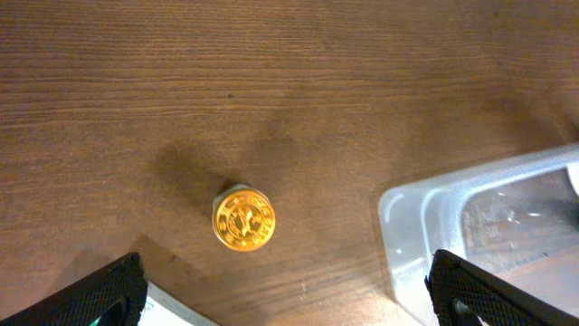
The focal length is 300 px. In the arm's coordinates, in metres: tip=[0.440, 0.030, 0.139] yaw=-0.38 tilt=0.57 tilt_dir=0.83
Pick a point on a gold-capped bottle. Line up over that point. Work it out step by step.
Gold-capped bottle: pixel (242, 220)
Spot straight below the gripper: (256, 226)
Error right in the image ≈ -0.008 m
Error up in the image ≈ 0.004 m
Image right, in the arm's axes = (cos(yaw), sin(yaw)) = (cos(-0.38), sin(-0.38)) = (0.929, -0.371)
Image up, in the arm's axes = (-sin(yaw), cos(yaw)) = (0.371, 0.929)
Move = error right × image right + error up × image up = -0.008 × (0.929, -0.371) + 0.004 × (0.371, 0.929) = (-0.006, 0.007) m
Goal = tip + move = (0.440, 0.030) + (-0.006, 0.007) = (0.434, 0.037) m
Distance to move = √((-0.006)² + 0.007²) = 0.009 m
Lined up before moving (within 0.02 m)? 0.009 < 0.02, so yes
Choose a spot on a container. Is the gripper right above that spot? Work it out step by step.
Container: pixel (425, 213)
Spot straight below the gripper: (256, 226)
Error right in the image ≈ 0.167 m
Error up in the image ≈ 0.001 m
Image right, in the arm's axes = (cos(yaw), sin(yaw)) = (cos(-0.38), sin(-0.38)) = (0.929, -0.371)
Image up, in the arm's axes = (-sin(yaw), cos(yaw)) = (0.371, 0.929)
Move = error right × image right + error up × image up = 0.167 × (0.929, -0.371) + 0.001 × (0.371, 0.929) = (0.156, -0.061) m
Goal = tip + move = (0.440, 0.030) + (0.156, -0.061) = (0.596, -0.031) m
Distance to move = √(0.156² + (-0.061)²) = 0.168 m
Lined up (within 0.02 m)? 0.168 ≥ 0.02, so no
